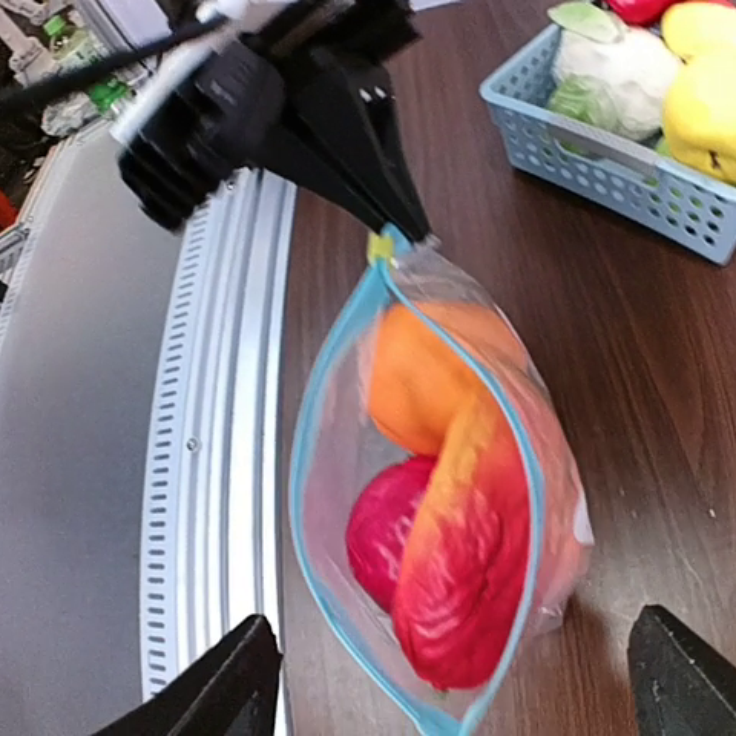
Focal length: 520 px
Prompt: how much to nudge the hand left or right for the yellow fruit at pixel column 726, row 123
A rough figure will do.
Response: right by 0.14 m

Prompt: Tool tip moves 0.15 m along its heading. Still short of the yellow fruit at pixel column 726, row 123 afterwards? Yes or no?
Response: yes

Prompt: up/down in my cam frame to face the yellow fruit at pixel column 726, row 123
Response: up

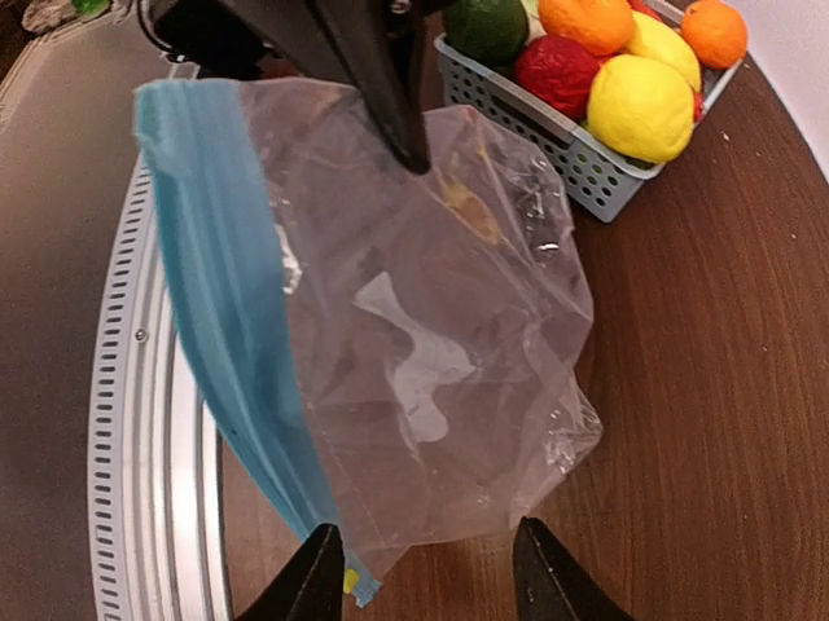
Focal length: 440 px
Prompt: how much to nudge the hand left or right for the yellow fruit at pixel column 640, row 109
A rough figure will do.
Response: right by 0.13 m

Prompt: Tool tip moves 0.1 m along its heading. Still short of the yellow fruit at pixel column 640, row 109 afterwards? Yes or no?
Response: yes

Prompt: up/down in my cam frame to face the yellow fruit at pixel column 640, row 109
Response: up

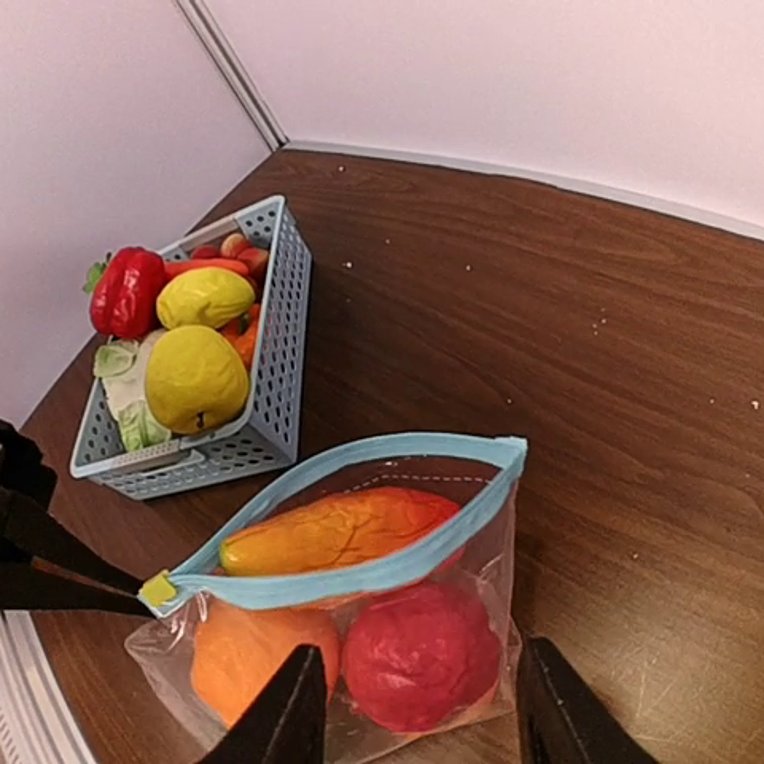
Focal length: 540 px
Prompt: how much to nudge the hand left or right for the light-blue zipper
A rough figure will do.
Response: left by 0.05 m

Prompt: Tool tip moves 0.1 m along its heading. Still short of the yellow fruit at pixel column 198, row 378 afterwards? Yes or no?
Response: yes

